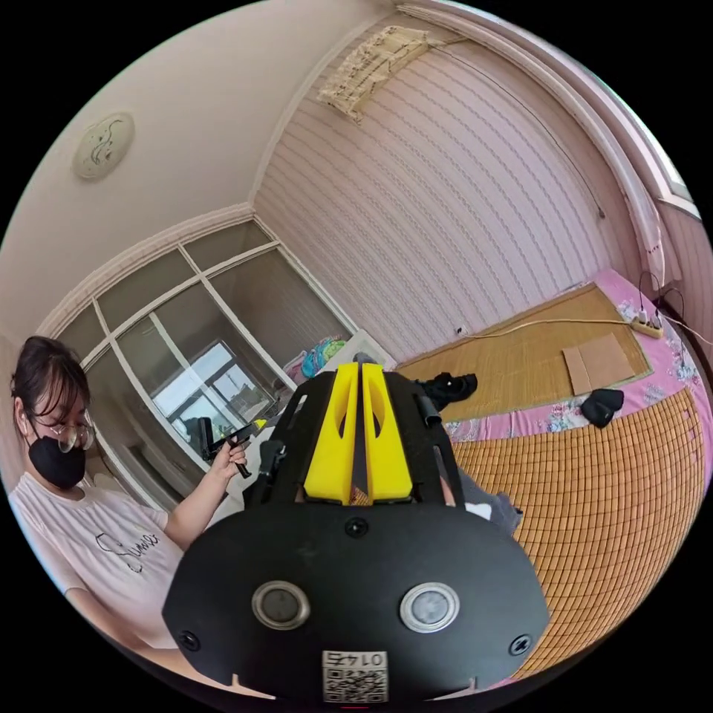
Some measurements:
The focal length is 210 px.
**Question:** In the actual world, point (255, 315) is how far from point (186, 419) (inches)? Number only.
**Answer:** 43.3

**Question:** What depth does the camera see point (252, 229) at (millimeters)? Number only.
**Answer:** 1944

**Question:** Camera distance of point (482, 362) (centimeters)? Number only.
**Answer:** 119.4

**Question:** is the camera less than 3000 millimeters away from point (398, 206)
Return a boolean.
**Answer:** True

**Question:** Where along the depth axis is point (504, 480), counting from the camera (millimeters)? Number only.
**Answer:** 562

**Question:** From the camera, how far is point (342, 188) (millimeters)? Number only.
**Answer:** 1338

